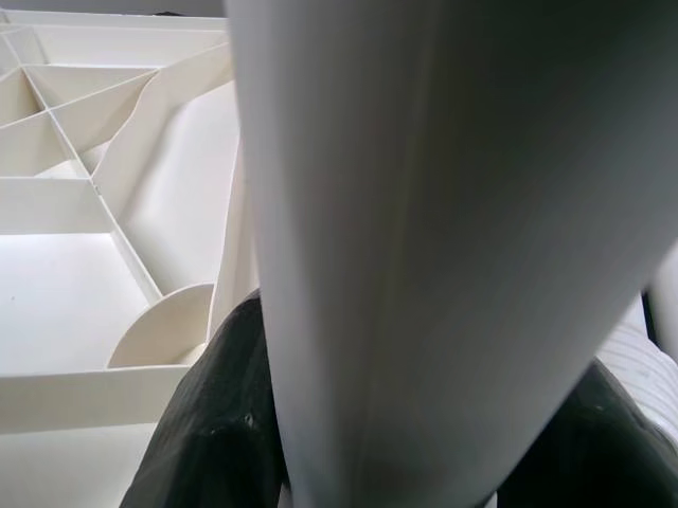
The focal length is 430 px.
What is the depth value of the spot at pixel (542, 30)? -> 37 mm
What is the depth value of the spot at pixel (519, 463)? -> 63 mm
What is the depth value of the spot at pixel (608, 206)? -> 46 mm
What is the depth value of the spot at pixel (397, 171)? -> 43 mm
